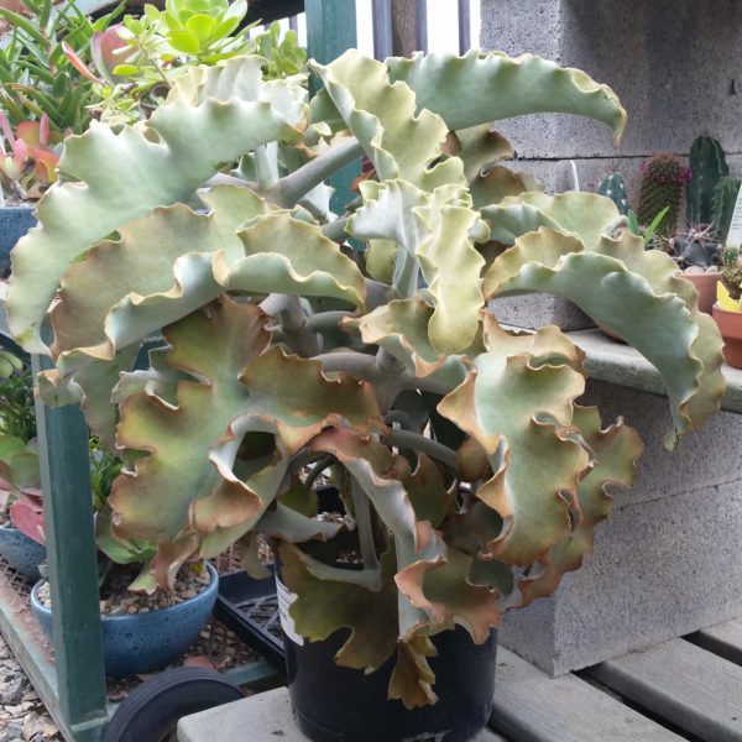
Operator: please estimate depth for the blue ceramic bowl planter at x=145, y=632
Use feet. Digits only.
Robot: 7.6
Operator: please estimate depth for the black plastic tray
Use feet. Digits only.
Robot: 8.4
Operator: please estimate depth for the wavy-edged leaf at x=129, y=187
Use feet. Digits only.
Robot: 4.7
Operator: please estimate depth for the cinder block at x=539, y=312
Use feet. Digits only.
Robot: 6.7
